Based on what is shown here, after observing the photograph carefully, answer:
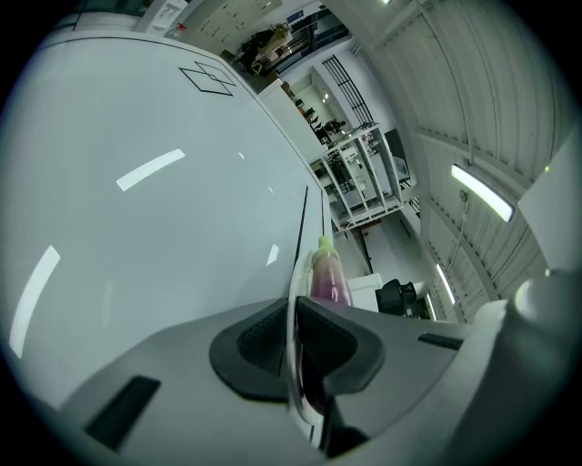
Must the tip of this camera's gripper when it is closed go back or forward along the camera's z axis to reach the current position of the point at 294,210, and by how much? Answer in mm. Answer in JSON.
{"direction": "forward", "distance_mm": 101}

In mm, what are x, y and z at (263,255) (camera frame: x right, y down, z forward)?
(-27, 23, 127)

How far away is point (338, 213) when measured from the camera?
372.3 cm

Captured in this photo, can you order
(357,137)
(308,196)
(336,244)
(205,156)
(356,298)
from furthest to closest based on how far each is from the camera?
1. (336,244)
2. (357,137)
3. (308,196)
4. (356,298)
5. (205,156)

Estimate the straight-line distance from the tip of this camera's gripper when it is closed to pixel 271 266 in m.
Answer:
0.039

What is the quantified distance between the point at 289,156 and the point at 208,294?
30.9 centimetres

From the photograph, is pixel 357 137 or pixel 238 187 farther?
pixel 357 137

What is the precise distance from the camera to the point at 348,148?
2.066m

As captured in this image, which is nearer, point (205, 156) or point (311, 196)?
point (205, 156)

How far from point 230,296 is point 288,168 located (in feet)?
0.800

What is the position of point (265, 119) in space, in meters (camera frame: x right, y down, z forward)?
(-0.060, -0.260, 0.266)

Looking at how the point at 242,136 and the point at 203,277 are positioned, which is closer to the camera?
the point at 203,277

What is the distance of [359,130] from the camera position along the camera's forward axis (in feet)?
6.246

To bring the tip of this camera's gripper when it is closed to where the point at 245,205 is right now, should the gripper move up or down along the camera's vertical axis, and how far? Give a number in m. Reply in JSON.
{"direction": "up", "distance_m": 0.079}

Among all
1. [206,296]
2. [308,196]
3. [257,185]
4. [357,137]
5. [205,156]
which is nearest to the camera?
[206,296]

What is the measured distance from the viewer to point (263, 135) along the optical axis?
22.3 centimetres

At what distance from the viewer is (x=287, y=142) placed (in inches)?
12.82

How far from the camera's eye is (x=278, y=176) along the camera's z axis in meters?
0.211

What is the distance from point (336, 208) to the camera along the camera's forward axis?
365.2cm

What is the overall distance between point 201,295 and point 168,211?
2.22 inches

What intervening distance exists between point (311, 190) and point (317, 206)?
0.041 meters

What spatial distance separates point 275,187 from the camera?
191mm

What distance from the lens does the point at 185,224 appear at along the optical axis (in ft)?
0.252

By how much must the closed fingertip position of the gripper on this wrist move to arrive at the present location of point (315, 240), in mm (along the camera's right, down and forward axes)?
(32, -37, 123)

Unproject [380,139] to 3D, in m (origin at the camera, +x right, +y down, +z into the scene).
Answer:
(1.533, -1.585, 1.871)

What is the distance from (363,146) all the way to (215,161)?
2.600 m

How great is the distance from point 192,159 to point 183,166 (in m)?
0.012
